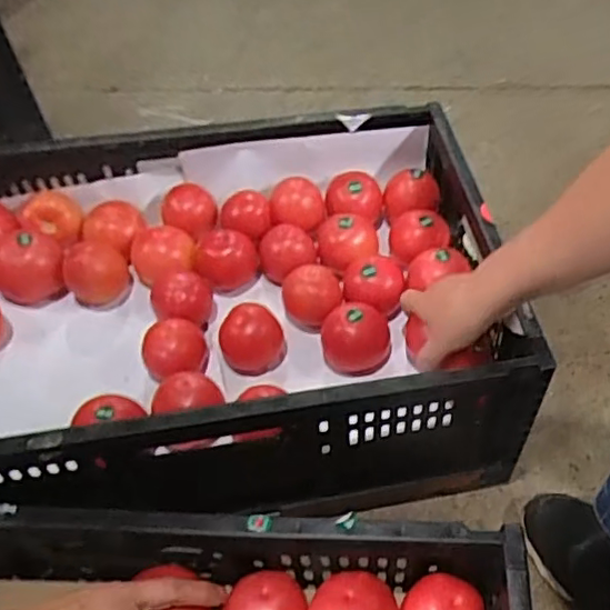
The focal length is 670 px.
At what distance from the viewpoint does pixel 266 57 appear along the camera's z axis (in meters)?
1.409

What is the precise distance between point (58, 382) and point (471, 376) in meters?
0.422

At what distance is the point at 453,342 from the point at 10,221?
52.1 centimetres

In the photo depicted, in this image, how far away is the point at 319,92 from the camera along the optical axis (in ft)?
4.323

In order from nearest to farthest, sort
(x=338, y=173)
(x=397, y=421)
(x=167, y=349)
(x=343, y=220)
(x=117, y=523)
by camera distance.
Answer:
(x=117, y=523) < (x=397, y=421) < (x=167, y=349) < (x=343, y=220) < (x=338, y=173)

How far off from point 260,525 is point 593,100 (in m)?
1.110

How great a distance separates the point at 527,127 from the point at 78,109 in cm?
81.3

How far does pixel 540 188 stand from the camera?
114.9 cm

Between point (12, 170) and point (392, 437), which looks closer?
point (392, 437)

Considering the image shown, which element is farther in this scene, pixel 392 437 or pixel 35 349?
pixel 35 349

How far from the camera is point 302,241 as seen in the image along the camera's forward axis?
771 mm

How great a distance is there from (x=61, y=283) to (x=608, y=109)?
3.269 ft

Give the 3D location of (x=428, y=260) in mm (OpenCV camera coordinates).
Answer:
(136, -47, 733)

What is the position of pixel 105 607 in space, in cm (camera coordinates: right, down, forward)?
(-13.5, 20.4, 44.4)

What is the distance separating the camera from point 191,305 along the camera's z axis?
0.715 metres

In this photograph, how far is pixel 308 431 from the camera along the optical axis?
1.913ft

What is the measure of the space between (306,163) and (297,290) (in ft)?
0.663

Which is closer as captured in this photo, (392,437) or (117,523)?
(117,523)

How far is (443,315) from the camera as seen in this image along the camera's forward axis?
1.904 feet

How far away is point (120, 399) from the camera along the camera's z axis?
631mm

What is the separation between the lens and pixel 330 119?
834 mm

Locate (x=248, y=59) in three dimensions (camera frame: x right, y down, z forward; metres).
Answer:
(-0.102, -0.468, 1.397)

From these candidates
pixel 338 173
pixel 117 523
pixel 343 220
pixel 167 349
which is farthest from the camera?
pixel 338 173
